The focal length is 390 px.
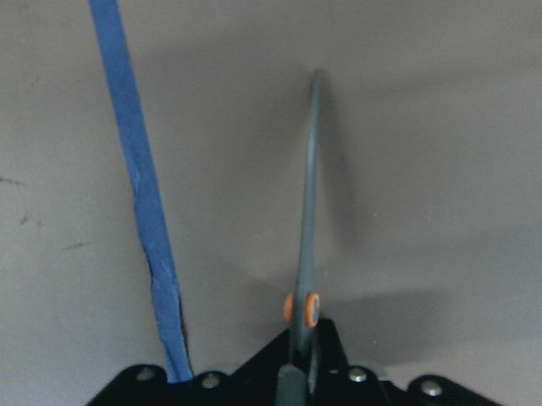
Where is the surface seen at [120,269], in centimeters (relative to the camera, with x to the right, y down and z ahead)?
(-5.9, 2.6, 15.0)

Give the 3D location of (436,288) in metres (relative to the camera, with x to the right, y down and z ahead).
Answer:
(0.062, 0.033, 0.150)

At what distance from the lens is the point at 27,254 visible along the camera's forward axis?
0.15 m

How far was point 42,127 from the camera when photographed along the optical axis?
143 mm

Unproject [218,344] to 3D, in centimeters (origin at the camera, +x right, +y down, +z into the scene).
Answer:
(-2.2, 5.6, 15.4)

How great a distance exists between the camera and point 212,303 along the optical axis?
0.15 m

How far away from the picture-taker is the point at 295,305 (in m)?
0.15

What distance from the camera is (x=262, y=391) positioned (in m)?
0.11

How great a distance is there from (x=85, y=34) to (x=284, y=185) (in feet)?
0.29

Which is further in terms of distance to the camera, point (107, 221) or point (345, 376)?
point (107, 221)

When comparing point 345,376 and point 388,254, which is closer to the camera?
point 345,376

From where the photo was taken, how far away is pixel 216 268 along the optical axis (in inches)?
5.89

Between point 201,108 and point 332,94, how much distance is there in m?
0.05

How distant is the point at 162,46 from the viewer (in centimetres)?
13.9

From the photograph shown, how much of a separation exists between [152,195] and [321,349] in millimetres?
82

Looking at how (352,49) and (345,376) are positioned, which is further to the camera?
(352,49)

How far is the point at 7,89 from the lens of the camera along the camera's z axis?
14.1cm

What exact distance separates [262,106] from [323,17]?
3.7cm

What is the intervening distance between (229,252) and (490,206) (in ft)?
0.32

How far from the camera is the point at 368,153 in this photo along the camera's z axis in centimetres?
14.3

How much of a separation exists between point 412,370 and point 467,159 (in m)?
0.09
